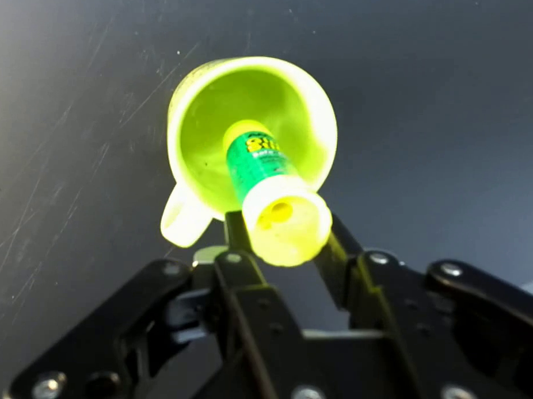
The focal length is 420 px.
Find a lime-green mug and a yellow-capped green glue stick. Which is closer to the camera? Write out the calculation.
Lime-green mug: pixel (260, 89), depth ≈ 28.3 cm
Yellow-capped green glue stick: pixel (286, 213), depth ≈ 16.6 cm
Depths: 16.6 < 28.3
Answer: yellow-capped green glue stick
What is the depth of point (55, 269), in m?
0.324
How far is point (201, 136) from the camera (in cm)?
29.0
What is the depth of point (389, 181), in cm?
33.3
